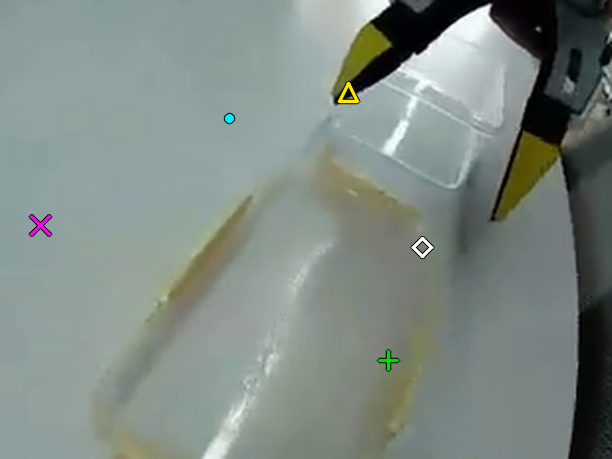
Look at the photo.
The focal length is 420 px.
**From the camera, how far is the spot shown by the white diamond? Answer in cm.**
23.3

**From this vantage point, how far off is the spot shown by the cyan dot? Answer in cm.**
27.5

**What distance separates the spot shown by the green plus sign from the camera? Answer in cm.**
18.2

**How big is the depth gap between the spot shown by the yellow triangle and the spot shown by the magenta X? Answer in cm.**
4.3

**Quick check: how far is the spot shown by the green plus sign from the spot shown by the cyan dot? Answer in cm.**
18.5

